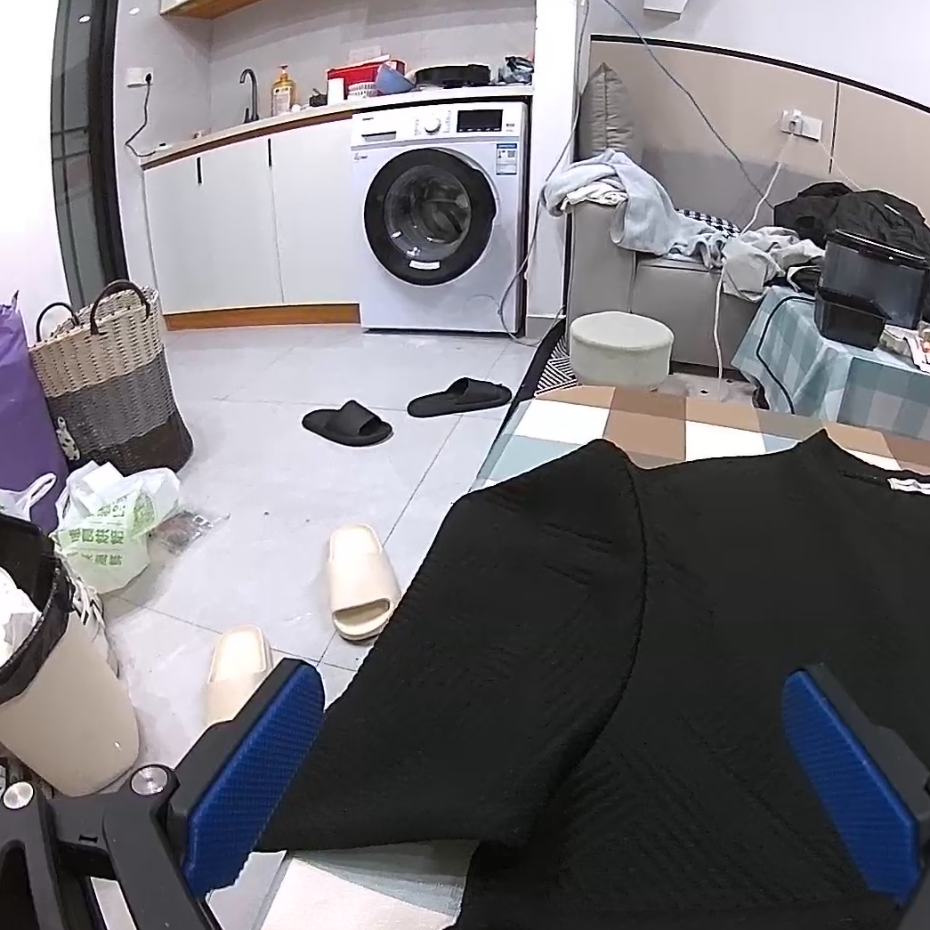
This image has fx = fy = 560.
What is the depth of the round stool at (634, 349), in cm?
172.4
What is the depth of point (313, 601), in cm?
107.0
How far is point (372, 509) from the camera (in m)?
1.315
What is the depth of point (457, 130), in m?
1.753
